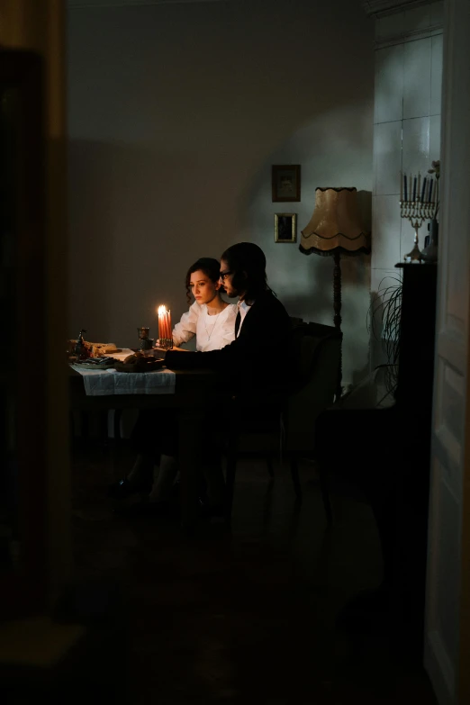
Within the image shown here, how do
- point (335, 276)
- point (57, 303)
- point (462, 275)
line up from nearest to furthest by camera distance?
point (57, 303) → point (462, 275) → point (335, 276)

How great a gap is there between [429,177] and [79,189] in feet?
7.78

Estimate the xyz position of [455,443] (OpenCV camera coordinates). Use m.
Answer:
(0.57, 0.24, 2.20)

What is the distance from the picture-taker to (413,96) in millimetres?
4980

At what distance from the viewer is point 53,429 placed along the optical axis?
139cm

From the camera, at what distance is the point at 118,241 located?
5812mm

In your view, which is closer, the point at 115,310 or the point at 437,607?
the point at 437,607

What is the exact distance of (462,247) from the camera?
2.13 metres

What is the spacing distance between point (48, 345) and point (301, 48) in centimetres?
467

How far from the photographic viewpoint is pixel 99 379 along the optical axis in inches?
147

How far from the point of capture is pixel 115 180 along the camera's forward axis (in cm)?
578

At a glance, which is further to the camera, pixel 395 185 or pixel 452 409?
pixel 395 185

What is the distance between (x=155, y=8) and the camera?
5625 mm

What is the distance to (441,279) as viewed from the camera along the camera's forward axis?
7.97ft

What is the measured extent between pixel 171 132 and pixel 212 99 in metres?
0.35

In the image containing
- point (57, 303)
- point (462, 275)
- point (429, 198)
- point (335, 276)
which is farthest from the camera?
point (335, 276)

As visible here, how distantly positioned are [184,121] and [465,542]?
423cm

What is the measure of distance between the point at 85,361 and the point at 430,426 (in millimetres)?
1900

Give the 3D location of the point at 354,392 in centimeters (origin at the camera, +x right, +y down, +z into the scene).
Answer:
(43, 14, 308)

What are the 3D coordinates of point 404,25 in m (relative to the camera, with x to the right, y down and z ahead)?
(1.00, -1.92, 4.98)

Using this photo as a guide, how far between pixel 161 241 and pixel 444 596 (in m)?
3.87

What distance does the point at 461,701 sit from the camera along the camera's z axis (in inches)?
83.2

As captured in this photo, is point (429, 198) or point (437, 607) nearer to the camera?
point (437, 607)
